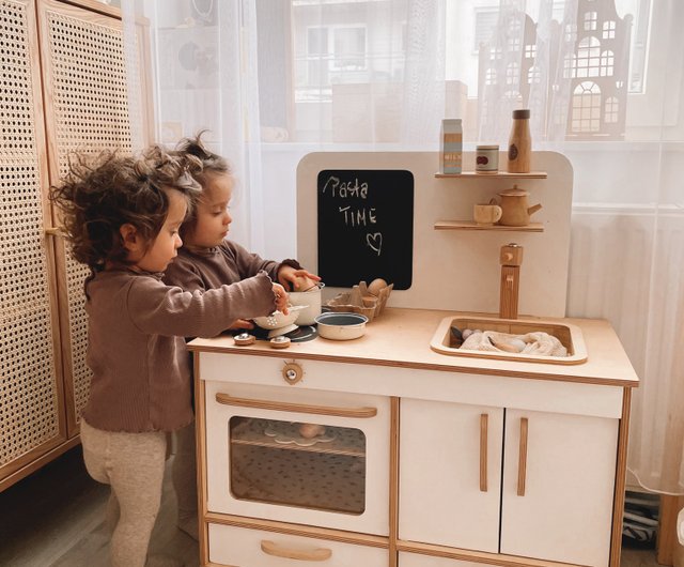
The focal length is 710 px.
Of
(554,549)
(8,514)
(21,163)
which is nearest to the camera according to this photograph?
(554,549)

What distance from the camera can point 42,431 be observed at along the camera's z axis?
1.76 m

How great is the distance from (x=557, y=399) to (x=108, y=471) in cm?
94

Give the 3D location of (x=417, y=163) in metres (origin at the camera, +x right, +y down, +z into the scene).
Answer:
(0.18, -0.29, 1.75)

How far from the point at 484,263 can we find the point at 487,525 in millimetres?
629

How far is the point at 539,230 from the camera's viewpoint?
1.61m

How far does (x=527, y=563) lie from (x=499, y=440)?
254 mm

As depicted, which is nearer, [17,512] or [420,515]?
[420,515]

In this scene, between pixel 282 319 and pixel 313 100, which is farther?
pixel 313 100

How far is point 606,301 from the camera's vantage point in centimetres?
173

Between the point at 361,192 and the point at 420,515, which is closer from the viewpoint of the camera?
the point at 420,515

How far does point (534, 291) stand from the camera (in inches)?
67.9

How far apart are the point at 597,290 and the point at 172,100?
3.99 feet

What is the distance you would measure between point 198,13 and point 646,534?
5.77 feet

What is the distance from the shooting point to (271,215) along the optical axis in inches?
76.9

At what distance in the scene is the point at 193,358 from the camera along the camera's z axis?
1508 millimetres

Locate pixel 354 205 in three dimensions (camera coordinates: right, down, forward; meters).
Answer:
(0.03, -0.20, 1.80)

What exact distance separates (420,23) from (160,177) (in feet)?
2.46

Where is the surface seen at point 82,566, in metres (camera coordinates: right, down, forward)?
(-0.62, 0.68, 1.70)

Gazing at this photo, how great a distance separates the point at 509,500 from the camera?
4.54ft

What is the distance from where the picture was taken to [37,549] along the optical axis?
5.84 feet

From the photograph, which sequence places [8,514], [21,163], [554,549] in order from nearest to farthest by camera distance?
[554,549], [21,163], [8,514]

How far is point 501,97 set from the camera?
1.68 m
